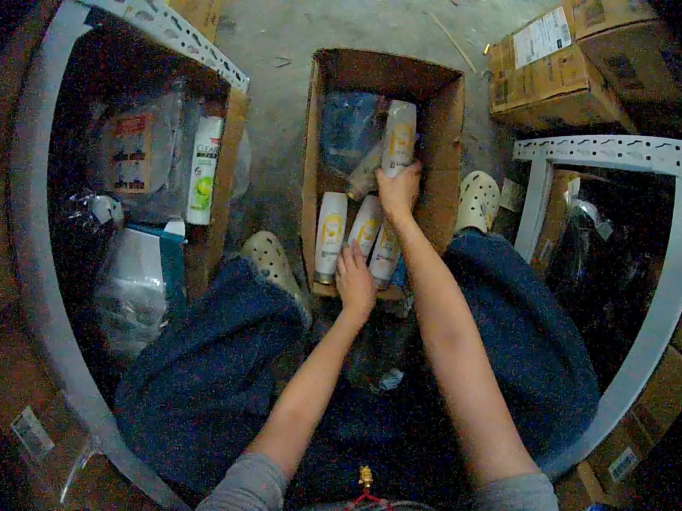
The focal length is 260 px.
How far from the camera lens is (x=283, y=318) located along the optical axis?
0.477 m

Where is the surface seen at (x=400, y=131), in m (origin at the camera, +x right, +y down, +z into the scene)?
(0.102, -0.213, 0.407)

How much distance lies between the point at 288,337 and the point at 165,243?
10.97 inches

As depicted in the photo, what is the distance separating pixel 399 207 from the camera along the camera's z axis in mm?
380

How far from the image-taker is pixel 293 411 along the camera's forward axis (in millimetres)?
274

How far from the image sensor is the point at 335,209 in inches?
19.78

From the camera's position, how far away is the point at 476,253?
1.391ft

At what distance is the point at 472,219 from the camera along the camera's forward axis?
47.1 centimetres

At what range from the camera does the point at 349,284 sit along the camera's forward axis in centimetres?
45.1

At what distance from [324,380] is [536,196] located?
51.8cm

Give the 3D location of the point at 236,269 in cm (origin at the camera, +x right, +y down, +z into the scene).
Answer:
(-18.7, 2.3, 44.1)

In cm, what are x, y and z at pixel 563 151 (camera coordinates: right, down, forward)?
(40.7, -19.7, 32.3)

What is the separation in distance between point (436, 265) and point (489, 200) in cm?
29.4

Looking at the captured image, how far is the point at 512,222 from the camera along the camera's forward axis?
1.578ft

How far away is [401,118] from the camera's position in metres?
0.402
